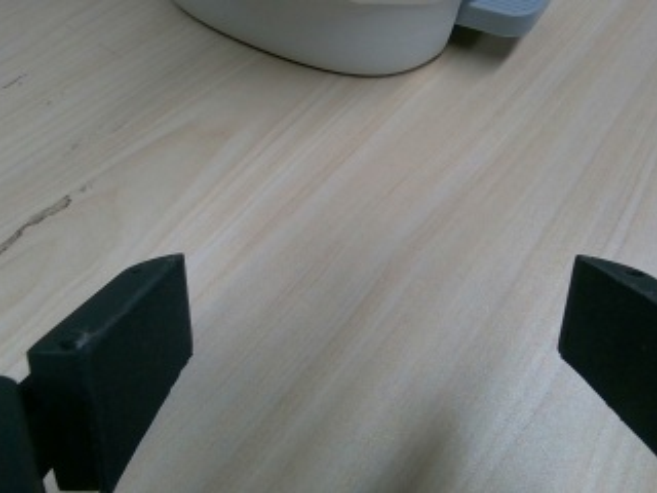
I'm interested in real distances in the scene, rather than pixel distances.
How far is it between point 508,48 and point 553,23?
0.120 ft

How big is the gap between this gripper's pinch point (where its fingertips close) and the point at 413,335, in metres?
0.05

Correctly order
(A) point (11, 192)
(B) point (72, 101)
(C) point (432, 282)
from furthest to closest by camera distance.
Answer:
(B) point (72, 101), (A) point (11, 192), (C) point (432, 282)

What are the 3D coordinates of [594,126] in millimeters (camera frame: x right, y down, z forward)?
(121, -55, 199)

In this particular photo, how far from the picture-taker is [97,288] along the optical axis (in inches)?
6.33

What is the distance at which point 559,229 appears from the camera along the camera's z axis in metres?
0.17

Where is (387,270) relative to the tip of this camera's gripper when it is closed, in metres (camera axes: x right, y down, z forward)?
(0.010, 0.001, 0.051)

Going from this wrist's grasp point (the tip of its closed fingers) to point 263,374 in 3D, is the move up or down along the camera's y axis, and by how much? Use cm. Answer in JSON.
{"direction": "down", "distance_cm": 3.4}

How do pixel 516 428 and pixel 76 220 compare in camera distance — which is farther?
pixel 76 220

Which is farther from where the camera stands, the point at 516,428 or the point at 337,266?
the point at 337,266

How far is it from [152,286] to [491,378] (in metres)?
0.11

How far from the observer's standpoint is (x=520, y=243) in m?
0.17

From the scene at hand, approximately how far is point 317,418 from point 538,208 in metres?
0.12

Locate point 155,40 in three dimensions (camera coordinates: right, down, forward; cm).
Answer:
(-8.9, -10.6, 23.0)

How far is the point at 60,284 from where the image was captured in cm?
16.1

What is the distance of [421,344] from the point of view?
0.15 m

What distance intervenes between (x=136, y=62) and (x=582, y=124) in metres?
0.21

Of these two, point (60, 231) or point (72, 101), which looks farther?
point (72, 101)

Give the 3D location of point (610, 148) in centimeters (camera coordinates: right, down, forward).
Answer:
(12.4, -4.3, 19.3)

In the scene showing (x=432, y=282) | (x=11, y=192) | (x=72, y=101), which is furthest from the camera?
(x=72, y=101)

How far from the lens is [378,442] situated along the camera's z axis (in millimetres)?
135

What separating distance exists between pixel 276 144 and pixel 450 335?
108 millimetres

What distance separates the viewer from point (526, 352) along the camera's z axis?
0.15m

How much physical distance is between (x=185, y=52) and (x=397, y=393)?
0.19 meters

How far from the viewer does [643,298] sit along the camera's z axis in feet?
0.21

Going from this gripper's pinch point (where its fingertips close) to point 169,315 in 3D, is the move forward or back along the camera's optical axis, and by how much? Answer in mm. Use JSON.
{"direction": "back", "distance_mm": 25}

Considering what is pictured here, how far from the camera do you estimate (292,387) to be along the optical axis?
144 millimetres
